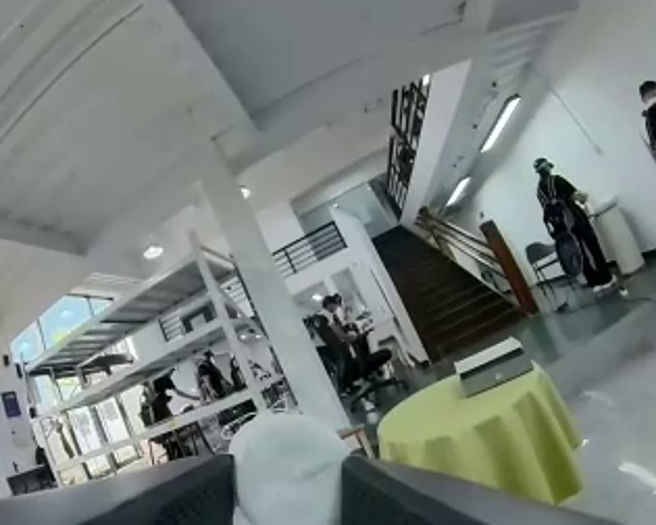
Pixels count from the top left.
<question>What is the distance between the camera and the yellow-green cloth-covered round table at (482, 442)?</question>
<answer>The yellow-green cloth-covered round table at (482, 442) sits about 71.1 centimeters away.</answer>
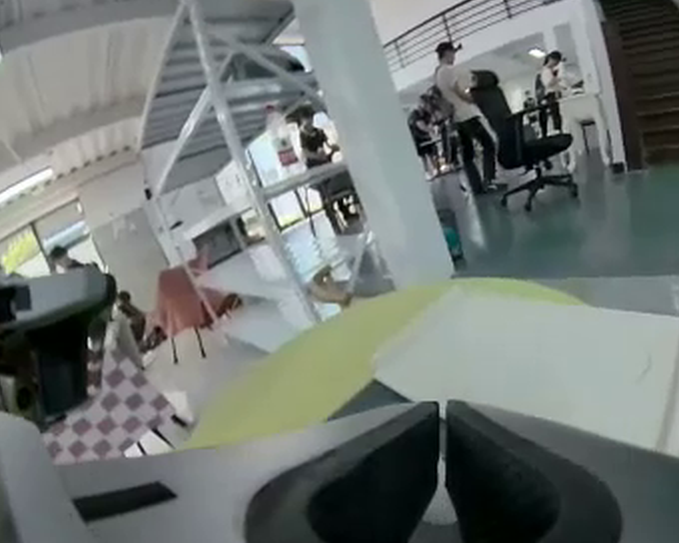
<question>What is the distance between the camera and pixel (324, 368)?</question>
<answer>Pixel (324, 368) sits about 46.8 centimeters away.</answer>
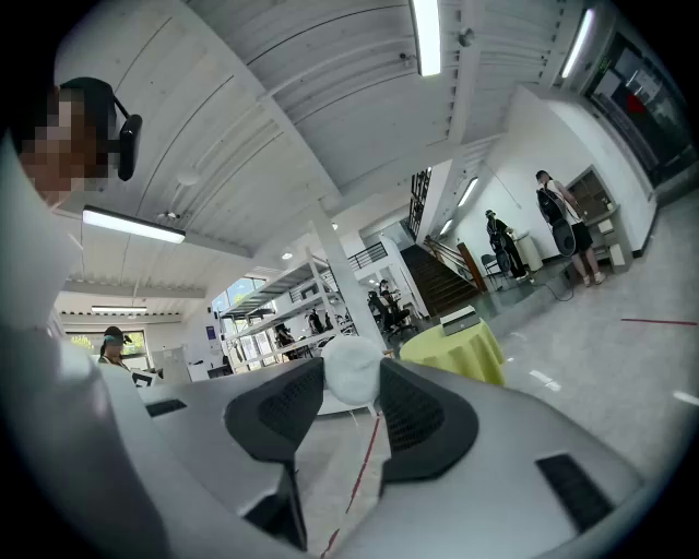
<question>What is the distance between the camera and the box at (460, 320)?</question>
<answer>The box at (460, 320) sits about 90.8 centimeters away.</answer>
